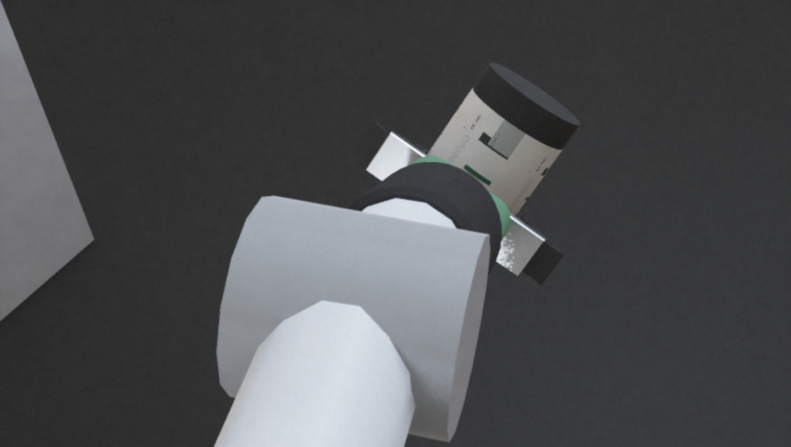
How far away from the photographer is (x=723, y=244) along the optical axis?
1701 millimetres

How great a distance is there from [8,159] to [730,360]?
0.948 m

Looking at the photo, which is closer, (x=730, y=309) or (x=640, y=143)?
(x=730, y=309)

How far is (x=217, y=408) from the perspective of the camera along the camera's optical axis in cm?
157.2

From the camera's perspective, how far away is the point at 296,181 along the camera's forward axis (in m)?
1.786

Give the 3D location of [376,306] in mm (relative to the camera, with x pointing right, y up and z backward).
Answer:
(-6, -24, -357)

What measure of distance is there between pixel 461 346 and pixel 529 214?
1.389 m

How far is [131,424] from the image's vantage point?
156.3 cm

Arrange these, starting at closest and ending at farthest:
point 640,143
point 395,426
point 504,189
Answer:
point 395,426, point 504,189, point 640,143

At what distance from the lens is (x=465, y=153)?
1.958 ft

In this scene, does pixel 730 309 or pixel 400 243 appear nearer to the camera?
pixel 400 243

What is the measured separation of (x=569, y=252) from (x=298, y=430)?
1.403 meters

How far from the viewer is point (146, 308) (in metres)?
1.664

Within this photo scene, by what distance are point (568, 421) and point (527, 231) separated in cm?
101.9

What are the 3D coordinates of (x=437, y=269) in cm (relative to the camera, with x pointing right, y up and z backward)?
(1.2, -1.4, -36.1)

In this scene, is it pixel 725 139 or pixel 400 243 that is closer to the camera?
pixel 400 243

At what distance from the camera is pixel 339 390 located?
0.334 m

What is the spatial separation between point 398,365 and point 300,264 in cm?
4.2

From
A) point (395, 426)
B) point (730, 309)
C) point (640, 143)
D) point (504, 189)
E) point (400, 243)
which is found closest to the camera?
point (395, 426)

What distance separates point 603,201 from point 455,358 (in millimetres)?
1426

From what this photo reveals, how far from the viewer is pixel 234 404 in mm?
345

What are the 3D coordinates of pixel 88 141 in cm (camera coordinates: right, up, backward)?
(-46.1, 12.4, -184.2)

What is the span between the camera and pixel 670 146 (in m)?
1.805
